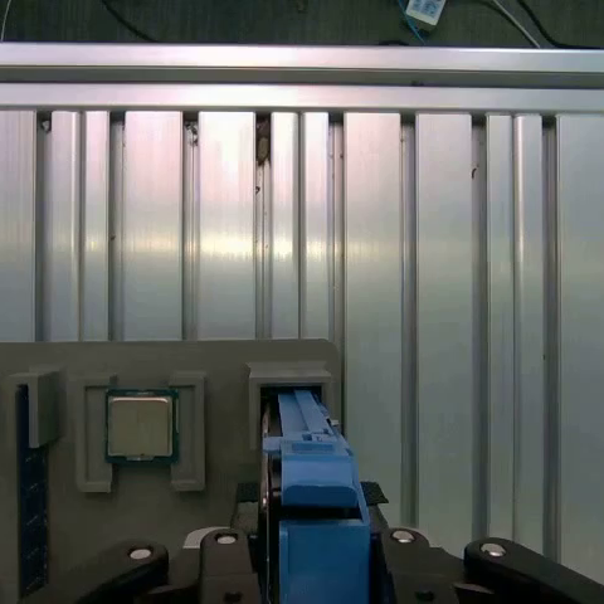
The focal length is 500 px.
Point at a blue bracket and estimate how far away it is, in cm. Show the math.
Location: (324, 544)
Endpoints: (282, 502), (362, 493)
Size in the image = √((362 - 282)² + (502 - 493)²) = 81 px
Real size ≈ 1.9 cm
Distance from the camera = focal length · real size / size in the image = 500 · 1.9 / 81 = 11.7 cm
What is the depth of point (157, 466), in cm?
26.0
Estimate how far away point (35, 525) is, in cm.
24.9
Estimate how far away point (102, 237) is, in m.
0.27
